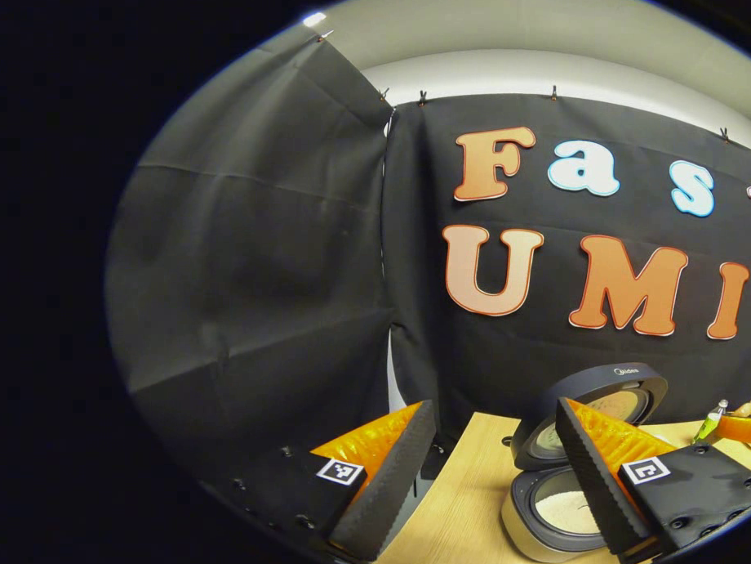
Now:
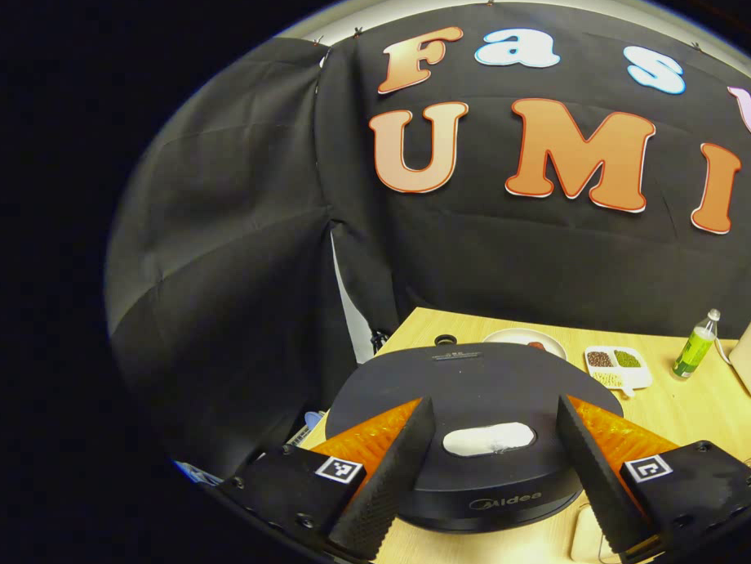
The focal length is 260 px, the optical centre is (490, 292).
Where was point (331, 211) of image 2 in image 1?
[393, 314]
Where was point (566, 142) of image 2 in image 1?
[621, 280]
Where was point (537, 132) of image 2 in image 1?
[599, 271]
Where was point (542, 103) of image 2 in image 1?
[605, 240]
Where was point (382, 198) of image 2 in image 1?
[446, 309]
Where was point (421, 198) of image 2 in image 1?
[489, 319]
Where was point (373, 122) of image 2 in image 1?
[447, 231]
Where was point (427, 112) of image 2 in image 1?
[504, 236]
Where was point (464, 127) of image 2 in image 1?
[538, 258]
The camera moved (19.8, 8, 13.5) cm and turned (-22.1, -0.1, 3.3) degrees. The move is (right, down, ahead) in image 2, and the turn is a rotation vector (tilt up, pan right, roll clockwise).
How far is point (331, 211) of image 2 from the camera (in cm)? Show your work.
Match in image 1: (393, 314)
Lens distortion: too large to triangulate
Depth ≈ 76.6 cm
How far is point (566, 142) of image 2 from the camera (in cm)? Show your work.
Match in image 1: (621, 280)
Lens distortion: too large to triangulate
Depth ≈ 51.2 cm
